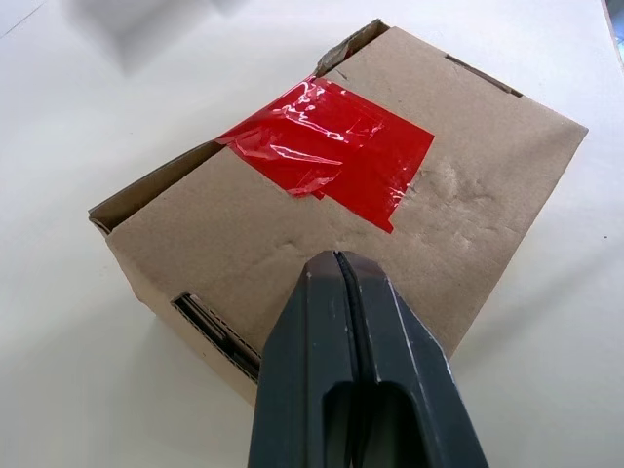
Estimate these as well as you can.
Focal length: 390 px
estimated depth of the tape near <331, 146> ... 12.5 centimeters
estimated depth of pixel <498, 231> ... 11.6 centimeters
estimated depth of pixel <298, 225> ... 10.8 centimeters
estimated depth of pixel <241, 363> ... 9.1 centimeters
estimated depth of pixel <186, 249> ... 10.1 centimeters
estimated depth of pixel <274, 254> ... 10.3 centimeters
